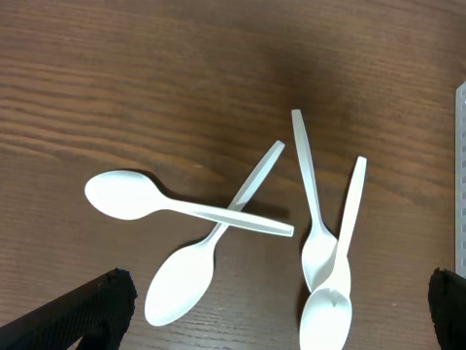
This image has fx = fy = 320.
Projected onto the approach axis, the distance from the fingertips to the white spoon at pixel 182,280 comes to 0.103m.
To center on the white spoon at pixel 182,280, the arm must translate left.
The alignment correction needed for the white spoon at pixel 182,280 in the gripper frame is 0.070m to the left and 0.099m down.
